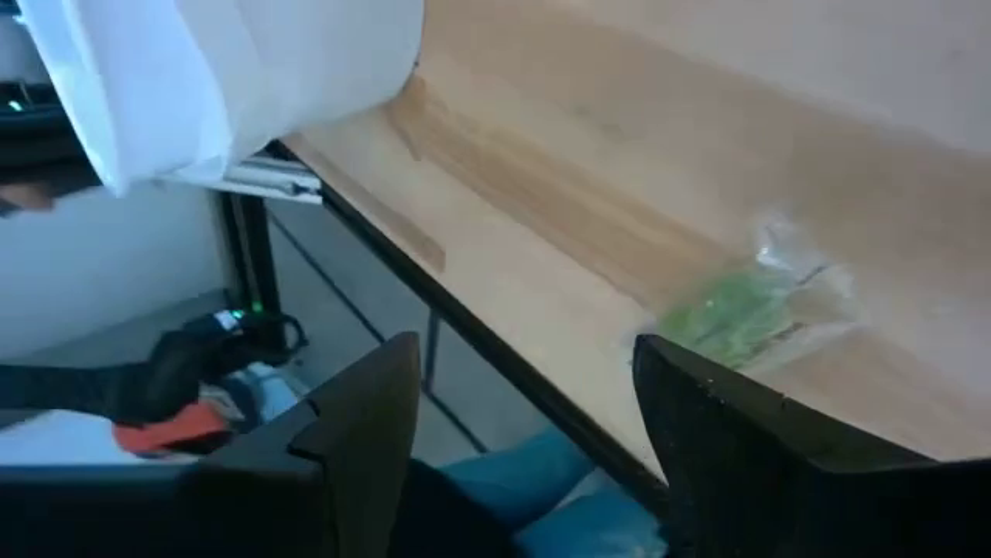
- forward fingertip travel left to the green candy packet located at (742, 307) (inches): 1.4
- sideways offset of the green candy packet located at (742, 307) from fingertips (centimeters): right by 6.1
